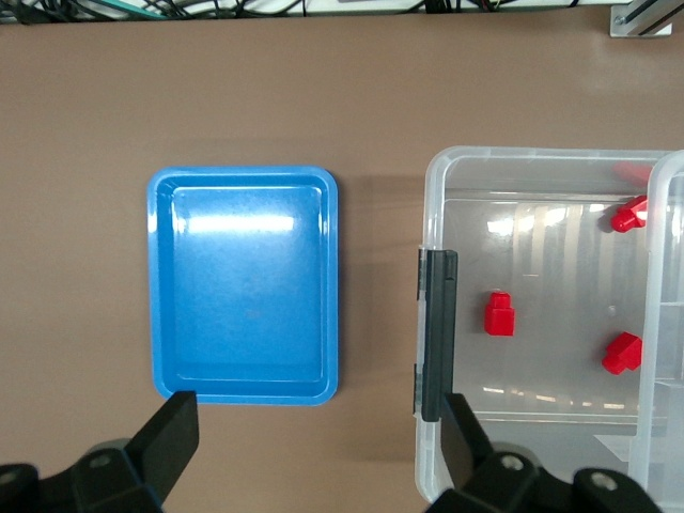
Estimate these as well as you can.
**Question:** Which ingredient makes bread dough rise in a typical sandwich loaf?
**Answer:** Yeast

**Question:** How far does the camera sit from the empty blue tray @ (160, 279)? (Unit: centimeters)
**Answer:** Roughly 58 cm.

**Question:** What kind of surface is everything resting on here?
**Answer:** Everything rests on a plain, flat brown surface.

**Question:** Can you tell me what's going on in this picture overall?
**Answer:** An empty blue tray sits to the left of a clear plastic bin that holds a few small red objects. Two black gripper parts reach in from the bottom, and a tangle of cables runs along the top edge.

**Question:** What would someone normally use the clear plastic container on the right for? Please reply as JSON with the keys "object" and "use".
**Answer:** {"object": "clear plastic container", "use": "storing and carrying items"}

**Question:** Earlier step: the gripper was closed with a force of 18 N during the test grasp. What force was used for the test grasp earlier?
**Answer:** 18 N

